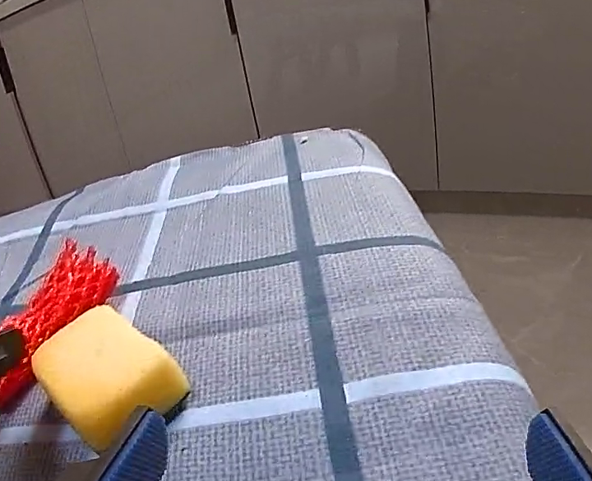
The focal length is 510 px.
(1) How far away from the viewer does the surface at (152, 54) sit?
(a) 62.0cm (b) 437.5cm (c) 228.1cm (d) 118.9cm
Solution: (d) 118.9cm
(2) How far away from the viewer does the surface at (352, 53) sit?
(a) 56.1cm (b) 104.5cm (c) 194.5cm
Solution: (b) 104.5cm
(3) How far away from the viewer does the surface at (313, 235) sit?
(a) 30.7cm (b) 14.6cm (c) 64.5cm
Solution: (a) 30.7cm
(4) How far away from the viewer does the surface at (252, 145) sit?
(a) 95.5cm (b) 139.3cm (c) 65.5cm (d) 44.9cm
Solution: (d) 44.9cm
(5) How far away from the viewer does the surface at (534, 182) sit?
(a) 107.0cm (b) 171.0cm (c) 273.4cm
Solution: (a) 107.0cm
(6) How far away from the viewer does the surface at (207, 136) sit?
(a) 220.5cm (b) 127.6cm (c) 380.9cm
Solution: (b) 127.6cm
